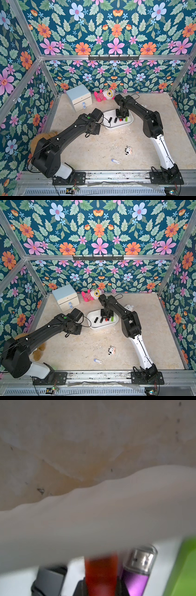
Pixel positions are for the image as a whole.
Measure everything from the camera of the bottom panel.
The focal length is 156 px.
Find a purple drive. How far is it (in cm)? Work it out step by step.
Location: (136, 584)
Endpoints: (122, 569), (148, 578)
Apparent size = √((148 − 122)² + (578 − 569)²) = 28 px
Actual size ≈ 1.7 cm
Depth = focal length × actual size / apparent size = 156 × 1.7 / 28 = 9.5 cm
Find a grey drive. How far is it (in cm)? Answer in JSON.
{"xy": [47, 595], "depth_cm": 10.8}
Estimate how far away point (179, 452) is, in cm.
7.9
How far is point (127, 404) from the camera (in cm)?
7.4
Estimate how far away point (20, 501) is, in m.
0.093
